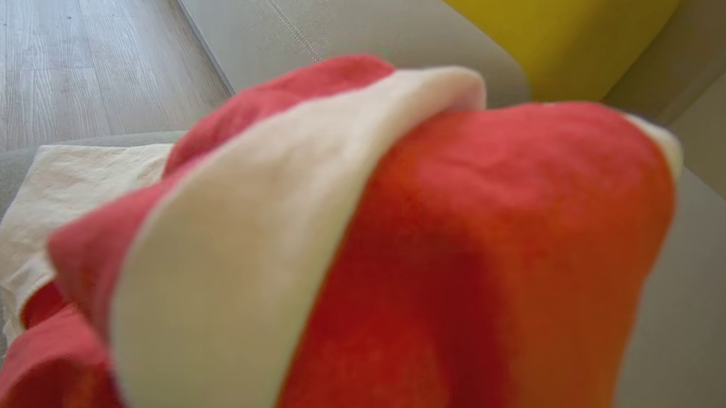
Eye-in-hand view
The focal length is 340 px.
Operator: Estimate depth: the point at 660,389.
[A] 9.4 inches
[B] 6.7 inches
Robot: [A] 9.4 inches
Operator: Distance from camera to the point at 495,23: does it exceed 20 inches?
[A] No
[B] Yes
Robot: [B] Yes
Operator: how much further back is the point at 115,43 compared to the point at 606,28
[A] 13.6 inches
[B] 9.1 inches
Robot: [A] 13.6 inches
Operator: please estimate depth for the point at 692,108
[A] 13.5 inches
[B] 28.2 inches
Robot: [B] 28.2 inches
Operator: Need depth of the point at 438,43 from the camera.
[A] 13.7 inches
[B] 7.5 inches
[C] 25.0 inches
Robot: [C] 25.0 inches
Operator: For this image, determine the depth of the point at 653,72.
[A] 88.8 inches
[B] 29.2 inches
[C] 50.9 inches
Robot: [B] 29.2 inches
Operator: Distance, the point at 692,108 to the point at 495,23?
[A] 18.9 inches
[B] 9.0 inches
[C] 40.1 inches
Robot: [A] 18.9 inches
